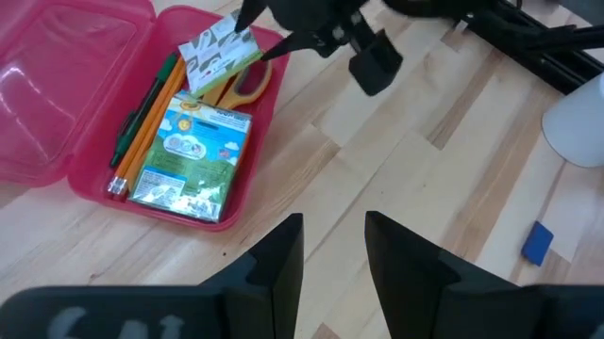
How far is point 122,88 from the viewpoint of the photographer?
272 mm

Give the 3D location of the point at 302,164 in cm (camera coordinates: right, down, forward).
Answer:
(-0.3, -0.8, 31.1)

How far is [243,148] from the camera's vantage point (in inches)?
10.59

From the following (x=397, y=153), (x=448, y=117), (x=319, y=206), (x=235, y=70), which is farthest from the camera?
(x=448, y=117)

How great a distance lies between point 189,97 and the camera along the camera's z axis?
10.59 inches

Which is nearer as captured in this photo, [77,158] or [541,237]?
[77,158]

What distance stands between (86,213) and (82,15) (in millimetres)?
219

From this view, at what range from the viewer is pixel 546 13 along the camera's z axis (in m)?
0.485

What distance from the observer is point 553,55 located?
0.414 meters

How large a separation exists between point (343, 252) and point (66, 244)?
0.234 metres

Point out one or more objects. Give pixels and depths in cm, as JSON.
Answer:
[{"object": "yellow-handled scissors", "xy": [247, 84], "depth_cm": 32.5}]

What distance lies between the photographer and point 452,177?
1.104 feet

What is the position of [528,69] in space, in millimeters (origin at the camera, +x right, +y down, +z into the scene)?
(316, -146, 426)

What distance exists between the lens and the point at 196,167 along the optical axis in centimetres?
25.3

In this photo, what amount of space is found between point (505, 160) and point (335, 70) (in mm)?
229

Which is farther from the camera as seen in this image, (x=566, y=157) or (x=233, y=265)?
(x=566, y=157)

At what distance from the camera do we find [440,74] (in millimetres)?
394

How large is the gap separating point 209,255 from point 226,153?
89 millimetres
